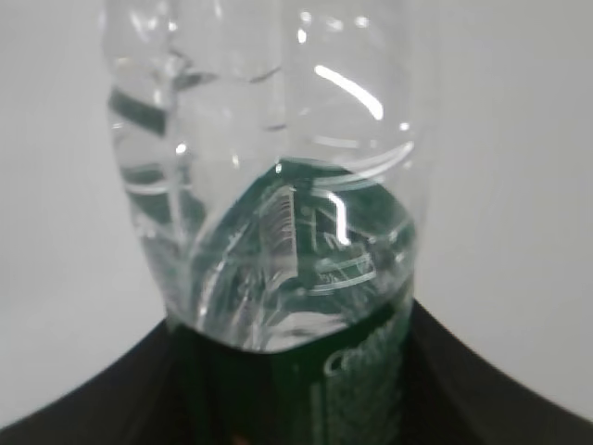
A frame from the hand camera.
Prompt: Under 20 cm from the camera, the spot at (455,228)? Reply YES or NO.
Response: NO

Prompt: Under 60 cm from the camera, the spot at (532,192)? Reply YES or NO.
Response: YES

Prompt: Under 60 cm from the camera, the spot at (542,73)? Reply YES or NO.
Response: YES

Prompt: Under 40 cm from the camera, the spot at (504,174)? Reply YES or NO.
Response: YES

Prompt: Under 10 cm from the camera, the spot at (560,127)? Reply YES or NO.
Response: NO

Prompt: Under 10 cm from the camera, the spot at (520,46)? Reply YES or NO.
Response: NO

